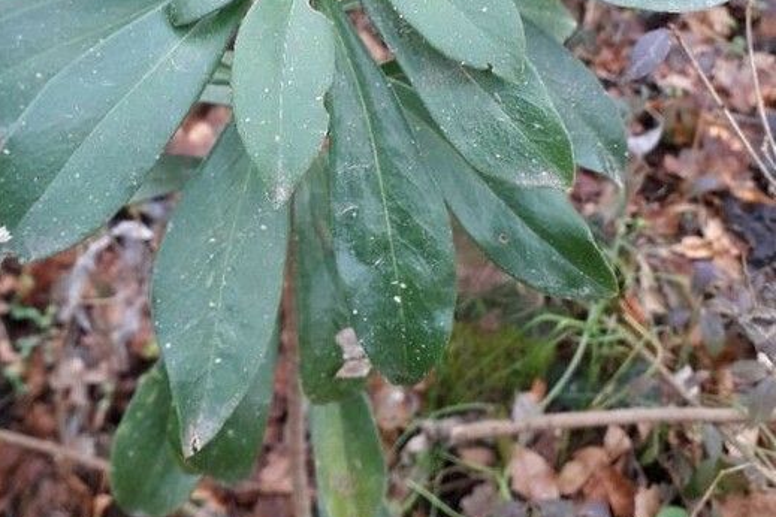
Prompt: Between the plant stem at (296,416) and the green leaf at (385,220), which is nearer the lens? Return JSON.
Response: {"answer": "green leaf"}

